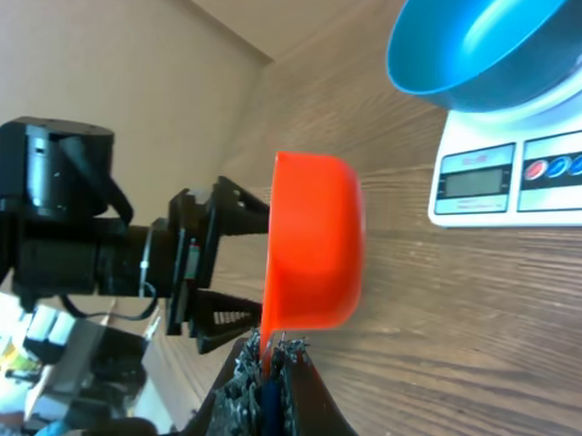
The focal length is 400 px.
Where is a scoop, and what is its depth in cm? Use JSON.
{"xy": [316, 219], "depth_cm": 9.1}
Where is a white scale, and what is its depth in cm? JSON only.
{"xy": [548, 161], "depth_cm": 27.3}
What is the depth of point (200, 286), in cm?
30.4
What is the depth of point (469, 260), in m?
0.32
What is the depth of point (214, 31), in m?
0.96
